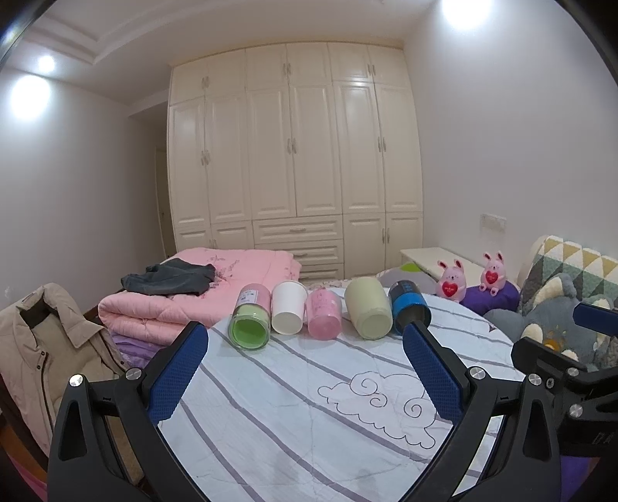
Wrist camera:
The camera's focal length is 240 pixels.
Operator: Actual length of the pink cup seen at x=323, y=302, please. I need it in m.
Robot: 0.087m
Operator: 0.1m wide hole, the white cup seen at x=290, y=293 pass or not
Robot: yes
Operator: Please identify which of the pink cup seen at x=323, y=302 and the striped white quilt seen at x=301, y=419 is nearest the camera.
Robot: the striped white quilt
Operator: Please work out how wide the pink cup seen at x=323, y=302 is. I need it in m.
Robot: 0.055m
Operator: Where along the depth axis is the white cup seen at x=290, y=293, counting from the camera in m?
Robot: 0.422m
